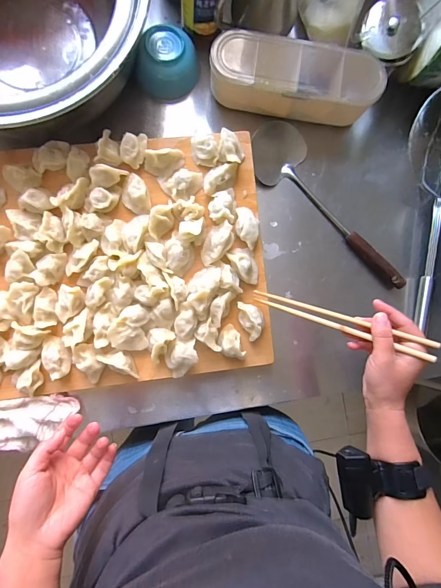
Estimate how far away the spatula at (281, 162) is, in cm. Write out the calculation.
Opposite edges: (272, 120), (392, 288)
True span ≈ 34.3 cm
Span in the image = sqrt((392 - 272)^2 + (288 - 120)^2) = 206 px
Focal length ≈ 340 px
Distance = focal length * true span / span in the image = 340 * 34.3 / 206 = 56.6 cm
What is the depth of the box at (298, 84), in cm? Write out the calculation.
Opposite edges: (208, 60), (385, 89)
True span ≈ 28.4 cm
Span in the image = sqrt((385 - 208)^2 + (89 - 60)^2) = 179 px
Distance = focal length * true span / span in the image = 340 * 28.4 / 179 = 53.9 cm
